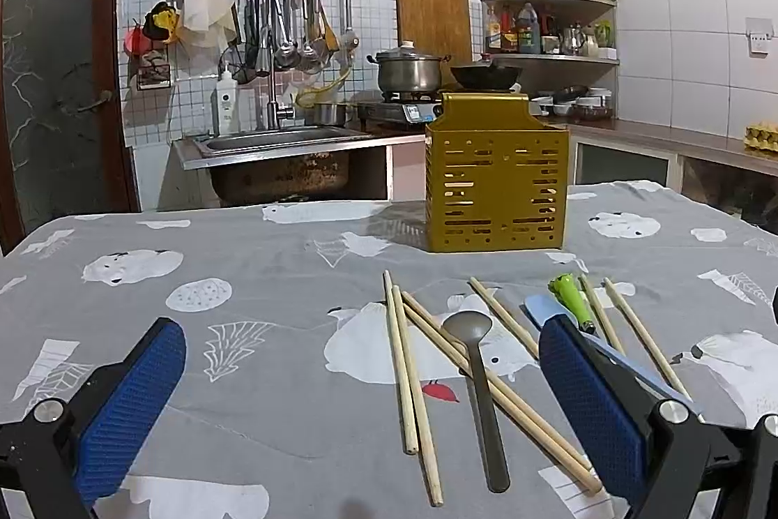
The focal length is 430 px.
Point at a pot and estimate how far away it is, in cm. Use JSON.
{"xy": [403, 70], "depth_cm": 152.0}
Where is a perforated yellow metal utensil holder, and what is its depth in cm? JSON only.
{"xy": [497, 167], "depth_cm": 42.5}
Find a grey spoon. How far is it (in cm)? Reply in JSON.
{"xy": [470, 328], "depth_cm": 29.2}
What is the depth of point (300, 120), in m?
1.68
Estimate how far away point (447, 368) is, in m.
0.26
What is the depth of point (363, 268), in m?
0.41
